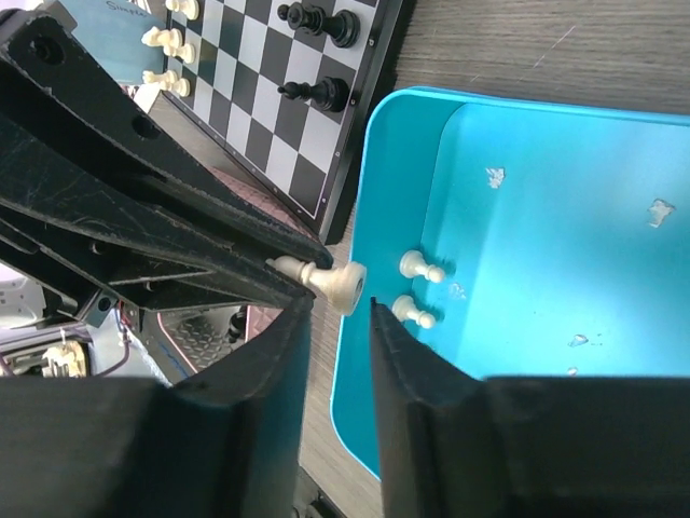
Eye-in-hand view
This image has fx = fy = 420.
To crop this photo so the off-white chessman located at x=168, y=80 is cut out but the off-white pawn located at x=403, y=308 stays in, which side should be trimmed: left or right? Answer: left
Is it false that the off-white chessman sits right of the photo's centre? Answer: yes
Suppose both were swapped for identical balls at the same spots. Which ball would appear larger, the off-white pawn or the off-white chessman? Answer: the off-white pawn
Suppose the off-white pawn and the off-white chessman were aligned directly in front of the lens, one behind the other. Which would be hidden, the off-white pawn or the off-white chessman? Answer: the off-white chessman
